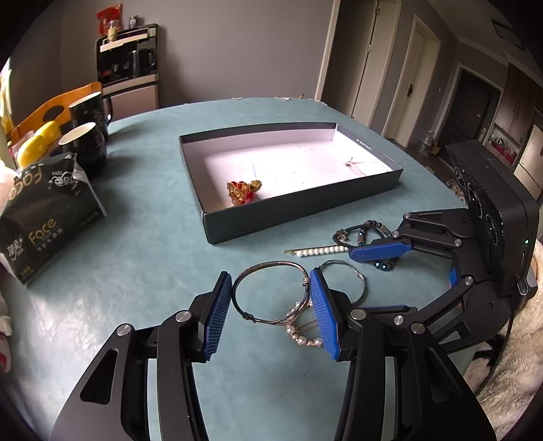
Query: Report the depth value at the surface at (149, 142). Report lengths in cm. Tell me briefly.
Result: It's 32.1 centimeters away.
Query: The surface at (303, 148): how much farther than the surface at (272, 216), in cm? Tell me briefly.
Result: The surface at (303, 148) sits 14.3 centimeters further back.
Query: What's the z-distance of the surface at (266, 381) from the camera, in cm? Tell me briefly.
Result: I'd estimate 11.4 centimeters.
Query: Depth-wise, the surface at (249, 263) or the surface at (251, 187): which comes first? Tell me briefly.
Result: The surface at (249, 263) sits closer.
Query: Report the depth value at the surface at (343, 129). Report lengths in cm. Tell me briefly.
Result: 35.4 centimeters.
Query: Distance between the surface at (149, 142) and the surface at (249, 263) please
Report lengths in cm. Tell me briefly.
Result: Looks like 31.3 centimeters.
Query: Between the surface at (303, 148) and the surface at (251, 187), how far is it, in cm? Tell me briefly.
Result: Approximately 15.5 centimeters.
